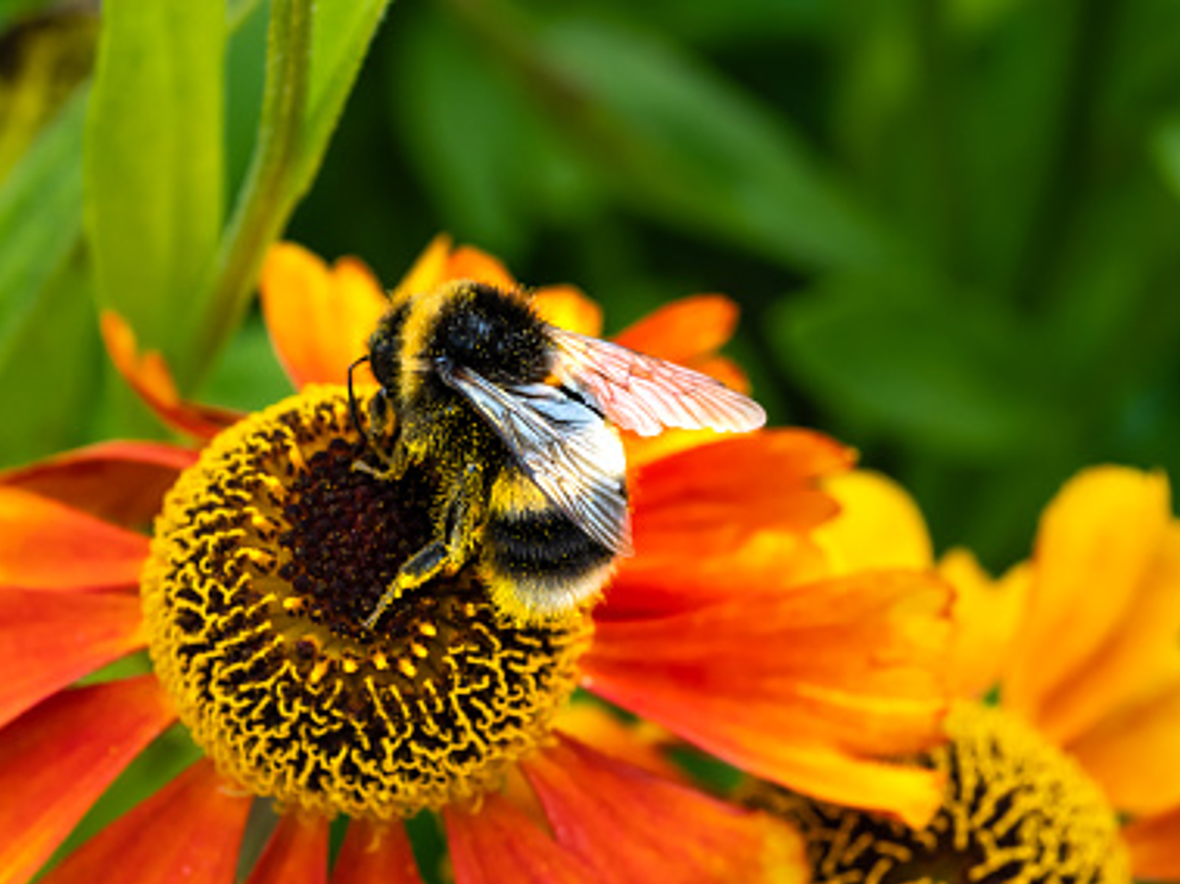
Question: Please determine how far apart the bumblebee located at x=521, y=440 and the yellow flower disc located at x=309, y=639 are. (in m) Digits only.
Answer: 0.014

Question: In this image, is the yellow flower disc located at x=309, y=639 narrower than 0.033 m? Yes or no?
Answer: Yes.

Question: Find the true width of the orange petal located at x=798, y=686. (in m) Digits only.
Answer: 0.009

